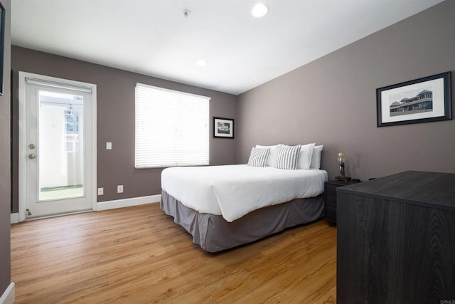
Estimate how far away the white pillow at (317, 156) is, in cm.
286.9
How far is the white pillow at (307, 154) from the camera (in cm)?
283.8
